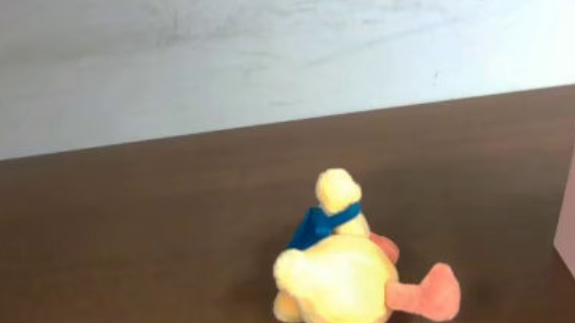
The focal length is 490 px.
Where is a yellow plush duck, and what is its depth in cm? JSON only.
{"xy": [343, 292], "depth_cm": 28.5}
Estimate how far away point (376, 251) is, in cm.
30.3
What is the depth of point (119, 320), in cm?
36.7
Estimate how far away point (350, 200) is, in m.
0.32
